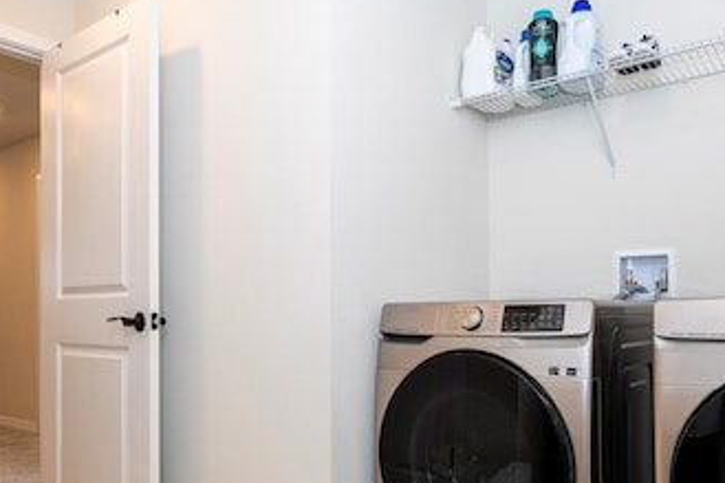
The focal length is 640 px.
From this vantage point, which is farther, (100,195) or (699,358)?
(100,195)

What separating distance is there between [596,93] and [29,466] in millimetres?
3657

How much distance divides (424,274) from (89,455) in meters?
1.33

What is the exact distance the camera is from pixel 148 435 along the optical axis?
200 centimetres

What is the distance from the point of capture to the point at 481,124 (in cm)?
250

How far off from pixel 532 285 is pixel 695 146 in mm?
706

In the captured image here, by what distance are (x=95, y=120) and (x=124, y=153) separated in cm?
23

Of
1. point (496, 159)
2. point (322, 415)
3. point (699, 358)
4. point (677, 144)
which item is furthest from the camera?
point (496, 159)

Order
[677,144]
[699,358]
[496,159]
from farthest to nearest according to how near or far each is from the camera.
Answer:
[496,159] → [677,144] → [699,358]

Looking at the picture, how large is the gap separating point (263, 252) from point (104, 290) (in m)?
0.69

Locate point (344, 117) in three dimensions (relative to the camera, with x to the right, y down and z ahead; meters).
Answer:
(-0.05, -0.34, 1.86)

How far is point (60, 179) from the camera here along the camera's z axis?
2.50 metres

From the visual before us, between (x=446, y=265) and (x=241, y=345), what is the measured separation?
749mm

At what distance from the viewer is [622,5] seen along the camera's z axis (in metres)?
2.26

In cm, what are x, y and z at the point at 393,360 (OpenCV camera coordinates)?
(9, 34, 177)

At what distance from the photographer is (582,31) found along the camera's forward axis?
210cm

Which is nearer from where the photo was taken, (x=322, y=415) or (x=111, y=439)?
(x=322, y=415)

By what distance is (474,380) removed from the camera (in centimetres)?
161

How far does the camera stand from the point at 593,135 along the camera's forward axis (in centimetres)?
227

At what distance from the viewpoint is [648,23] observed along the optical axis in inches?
86.3

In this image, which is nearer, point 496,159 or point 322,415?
point 322,415

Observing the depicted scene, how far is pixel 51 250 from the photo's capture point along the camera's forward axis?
8.24ft

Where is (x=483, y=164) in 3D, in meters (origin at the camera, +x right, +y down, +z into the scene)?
(0.47, -0.29, 2.50)
